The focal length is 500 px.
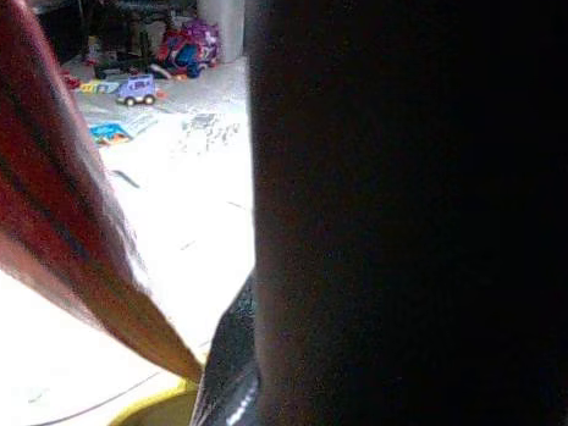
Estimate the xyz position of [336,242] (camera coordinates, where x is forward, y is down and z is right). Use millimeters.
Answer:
(78, 5, 8)

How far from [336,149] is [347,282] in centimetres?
2.1

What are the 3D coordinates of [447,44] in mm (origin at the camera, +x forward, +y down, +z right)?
(71, -25, 24)

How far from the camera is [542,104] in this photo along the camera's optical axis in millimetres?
69

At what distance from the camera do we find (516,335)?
0.246 feet

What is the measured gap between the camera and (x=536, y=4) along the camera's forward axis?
67 millimetres

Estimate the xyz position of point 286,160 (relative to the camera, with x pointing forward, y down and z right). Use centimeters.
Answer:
(7.9, -0.8, 0.0)

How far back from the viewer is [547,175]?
0.071m

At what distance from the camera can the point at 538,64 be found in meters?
0.069

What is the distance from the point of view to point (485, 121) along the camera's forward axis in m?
0.072

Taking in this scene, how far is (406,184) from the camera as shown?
74 millimetres

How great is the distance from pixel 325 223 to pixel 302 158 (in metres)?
0.011

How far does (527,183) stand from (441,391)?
0.112 ft

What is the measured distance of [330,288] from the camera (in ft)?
0.255

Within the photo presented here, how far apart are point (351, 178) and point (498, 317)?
0.100 ft

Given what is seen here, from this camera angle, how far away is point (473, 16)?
0.069 m
